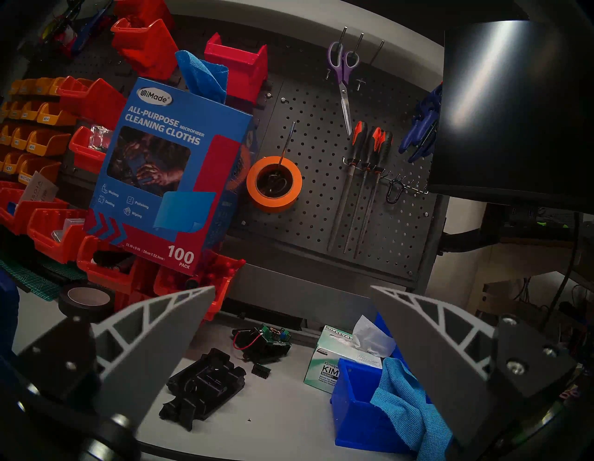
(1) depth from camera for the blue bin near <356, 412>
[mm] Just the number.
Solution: 243
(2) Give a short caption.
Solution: Gripper over a cluttered workbench
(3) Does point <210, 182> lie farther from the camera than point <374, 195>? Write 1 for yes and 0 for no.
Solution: 0
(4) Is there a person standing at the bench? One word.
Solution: No
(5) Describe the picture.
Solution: A robot gripper's two grey fingers reach over a white workbench holding small black parts, a wipes box and a blue bin with a cloth, in front of a pegboard with tools, red and orange bins and a box of cleaning cloths.
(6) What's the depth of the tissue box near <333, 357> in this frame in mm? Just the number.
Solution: 364
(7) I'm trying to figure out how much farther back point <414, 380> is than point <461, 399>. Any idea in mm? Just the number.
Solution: 255
